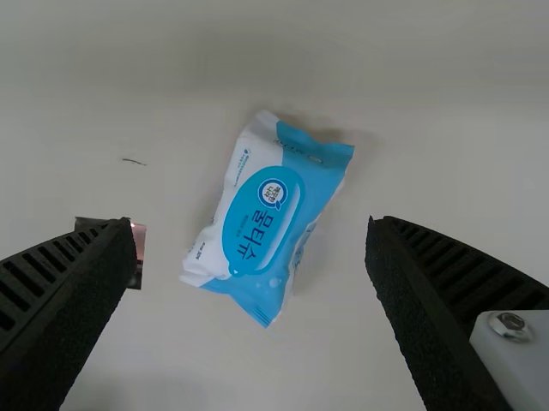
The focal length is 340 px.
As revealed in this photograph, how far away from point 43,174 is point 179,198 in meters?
0.133

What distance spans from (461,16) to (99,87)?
1.005 ft

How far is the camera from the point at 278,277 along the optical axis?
238 mm

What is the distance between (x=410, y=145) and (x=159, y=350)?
278 millimetres

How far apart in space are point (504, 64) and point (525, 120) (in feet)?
0.150

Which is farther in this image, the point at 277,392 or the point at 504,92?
the point at 277,392

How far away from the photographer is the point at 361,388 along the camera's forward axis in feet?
0.913

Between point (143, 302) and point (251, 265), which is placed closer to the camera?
point (251, 265)

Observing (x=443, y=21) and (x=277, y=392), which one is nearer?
(x=443, y=21)

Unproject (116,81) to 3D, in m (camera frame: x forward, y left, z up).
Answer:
(0.295, 0.140, 0.109)

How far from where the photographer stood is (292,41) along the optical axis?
27.5 centimetres

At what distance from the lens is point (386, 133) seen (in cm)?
26.9

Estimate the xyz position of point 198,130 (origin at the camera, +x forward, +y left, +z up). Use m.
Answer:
(0.287, 0.065, 0.064)

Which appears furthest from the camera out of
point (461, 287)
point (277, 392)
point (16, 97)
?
point (16, 97)

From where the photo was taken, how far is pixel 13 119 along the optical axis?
1.011 feet

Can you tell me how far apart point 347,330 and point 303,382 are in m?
0.060

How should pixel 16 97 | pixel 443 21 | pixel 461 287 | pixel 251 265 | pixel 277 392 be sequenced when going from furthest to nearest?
pixel 16 97
pixel 277 392
pixel 443 21
pixel 251 265
pixel 461 287

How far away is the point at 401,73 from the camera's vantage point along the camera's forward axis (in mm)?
266

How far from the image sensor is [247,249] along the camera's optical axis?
239mm

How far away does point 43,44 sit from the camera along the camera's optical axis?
0.302m

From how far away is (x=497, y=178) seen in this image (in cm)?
26.0

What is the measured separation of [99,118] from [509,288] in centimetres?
32.0

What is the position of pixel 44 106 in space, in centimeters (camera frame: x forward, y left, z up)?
(30.4, 21.1, 9.0)
